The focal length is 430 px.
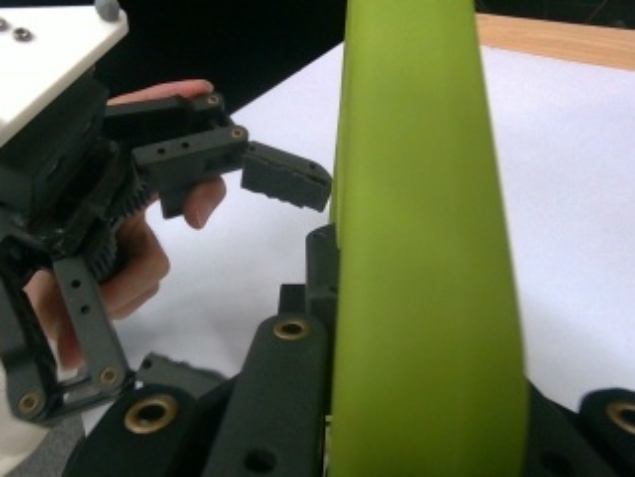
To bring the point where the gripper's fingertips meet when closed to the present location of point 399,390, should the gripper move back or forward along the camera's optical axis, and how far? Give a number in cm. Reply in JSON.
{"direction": "back", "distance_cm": 6.1}

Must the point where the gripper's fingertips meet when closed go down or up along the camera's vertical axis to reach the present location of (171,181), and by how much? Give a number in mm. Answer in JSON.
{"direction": "up", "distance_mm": 30}

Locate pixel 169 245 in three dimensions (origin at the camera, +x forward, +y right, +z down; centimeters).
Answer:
(39.8, -13.8, 0.6)

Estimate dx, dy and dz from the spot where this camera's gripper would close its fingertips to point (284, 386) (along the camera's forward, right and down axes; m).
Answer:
(-0.048, -0.010, 0.016)

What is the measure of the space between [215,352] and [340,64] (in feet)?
1.278

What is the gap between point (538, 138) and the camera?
34.1cm

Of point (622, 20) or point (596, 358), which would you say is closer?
point (596, 358)

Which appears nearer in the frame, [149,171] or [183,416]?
[183,416]

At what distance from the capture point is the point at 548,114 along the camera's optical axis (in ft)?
1.172

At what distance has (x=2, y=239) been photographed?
0.459 ft

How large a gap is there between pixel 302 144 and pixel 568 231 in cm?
25.5

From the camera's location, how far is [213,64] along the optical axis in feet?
3.504

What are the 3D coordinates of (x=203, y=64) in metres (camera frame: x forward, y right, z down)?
(1.051, -0.282, -0.429)

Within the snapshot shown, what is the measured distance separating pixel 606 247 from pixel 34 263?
0.968 feet

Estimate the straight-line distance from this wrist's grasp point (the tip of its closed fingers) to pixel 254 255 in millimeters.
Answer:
246

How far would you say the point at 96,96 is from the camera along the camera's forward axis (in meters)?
0.154

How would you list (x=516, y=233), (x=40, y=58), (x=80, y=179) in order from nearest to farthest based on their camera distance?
1. (x=40, y=58)
2. (x=80, y=179)
3. (x=516, y=233)

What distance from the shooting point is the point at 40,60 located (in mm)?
128

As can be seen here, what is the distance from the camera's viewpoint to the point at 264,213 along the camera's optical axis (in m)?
0.383

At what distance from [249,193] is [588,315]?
0.938ft

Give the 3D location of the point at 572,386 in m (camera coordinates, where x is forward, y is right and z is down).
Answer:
(0.217, 0.126, 0.073)

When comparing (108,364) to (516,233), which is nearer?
(108,364)

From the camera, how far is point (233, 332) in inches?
12.03

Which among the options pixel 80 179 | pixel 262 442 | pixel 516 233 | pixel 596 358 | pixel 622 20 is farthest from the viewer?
pixel 622 20

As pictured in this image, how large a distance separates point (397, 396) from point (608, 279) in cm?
25.1

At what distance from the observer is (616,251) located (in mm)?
258

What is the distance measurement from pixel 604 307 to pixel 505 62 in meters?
0.285
